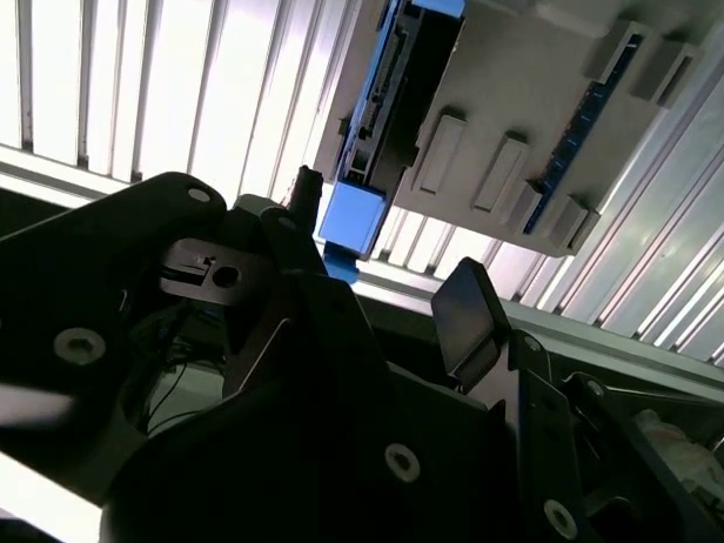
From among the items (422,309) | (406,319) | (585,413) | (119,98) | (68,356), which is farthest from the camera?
(406,319)

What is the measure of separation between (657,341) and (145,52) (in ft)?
1.53

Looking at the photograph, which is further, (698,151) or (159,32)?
(698,151)

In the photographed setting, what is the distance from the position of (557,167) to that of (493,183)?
43 mm

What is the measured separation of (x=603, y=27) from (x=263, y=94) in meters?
0.21

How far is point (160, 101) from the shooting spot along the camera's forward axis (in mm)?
316

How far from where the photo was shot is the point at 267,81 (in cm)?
30.9

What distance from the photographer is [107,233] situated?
3.21 inches

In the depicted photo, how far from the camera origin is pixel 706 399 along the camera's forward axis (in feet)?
1.46

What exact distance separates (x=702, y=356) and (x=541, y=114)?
0.29 m

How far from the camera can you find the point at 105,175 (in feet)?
1.13

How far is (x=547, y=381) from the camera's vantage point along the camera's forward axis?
109mm

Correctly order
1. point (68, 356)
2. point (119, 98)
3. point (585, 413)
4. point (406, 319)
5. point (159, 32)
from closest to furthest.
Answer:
1. point (68, 356)
2. point (585, 413)
3. point (159, 32)
4. point (119, 98)
5. point (406, 319)

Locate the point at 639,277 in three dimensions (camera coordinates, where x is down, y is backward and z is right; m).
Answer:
(0.005, -0.380, 0.227)

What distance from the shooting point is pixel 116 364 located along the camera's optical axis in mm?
62

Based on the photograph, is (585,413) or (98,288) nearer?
(98,288)

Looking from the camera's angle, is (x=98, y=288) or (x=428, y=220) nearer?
(x=98, y=288)

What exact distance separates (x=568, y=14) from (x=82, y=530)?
19.3 centimetres

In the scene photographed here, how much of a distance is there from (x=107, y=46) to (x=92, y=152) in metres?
0.08

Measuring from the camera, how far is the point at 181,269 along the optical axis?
0.333 feet

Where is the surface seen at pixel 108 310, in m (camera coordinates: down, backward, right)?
(0.006, -0.068, -0.038)

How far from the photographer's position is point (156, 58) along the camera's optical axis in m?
0.30

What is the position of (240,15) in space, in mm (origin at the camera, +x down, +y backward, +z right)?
(-161, -288, -76)
